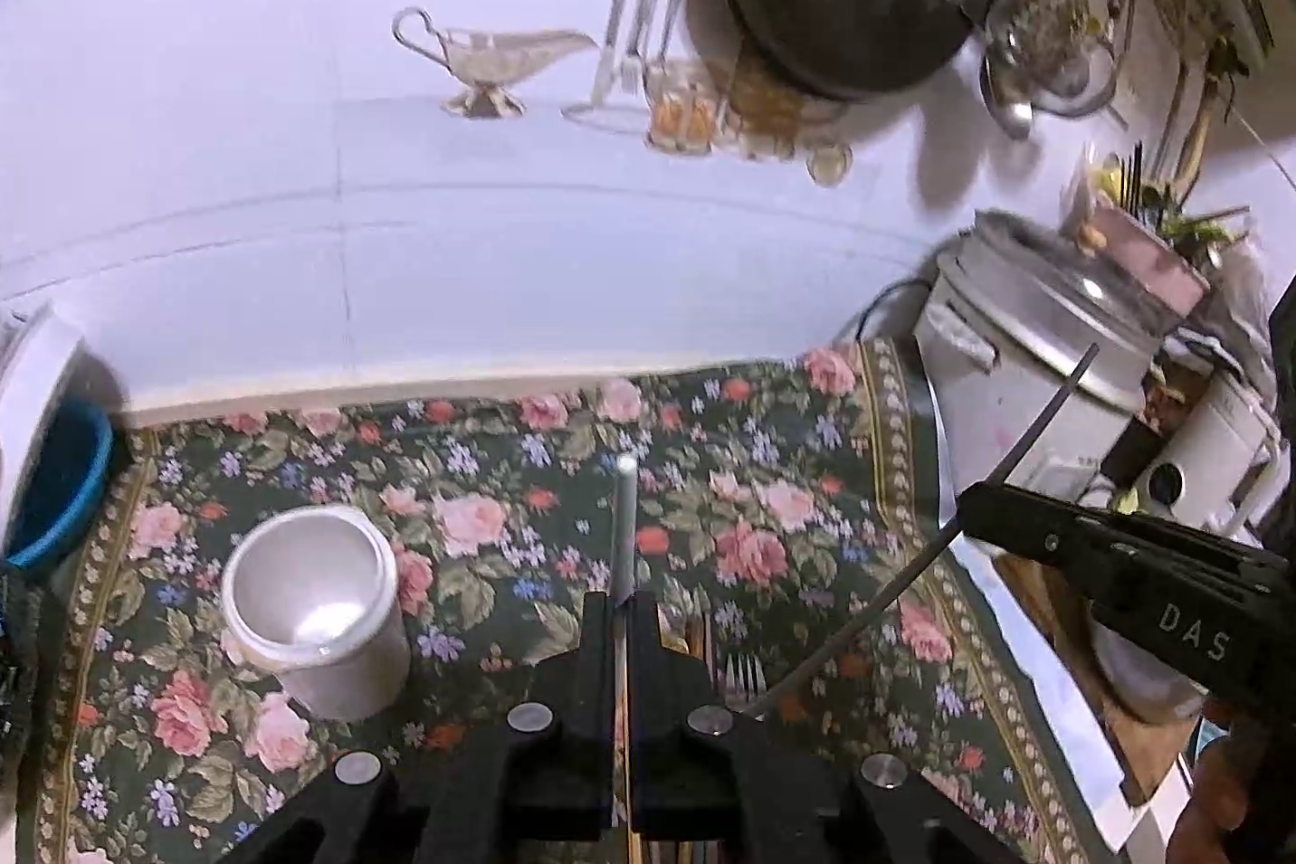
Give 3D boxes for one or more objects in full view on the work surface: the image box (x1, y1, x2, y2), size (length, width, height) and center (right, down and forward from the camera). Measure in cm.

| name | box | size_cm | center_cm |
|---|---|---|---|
| white cup | [222, 506, 410, 721] | [9.2, 8.9, 9.3] | [-17.2, 10.3, 24.6] |

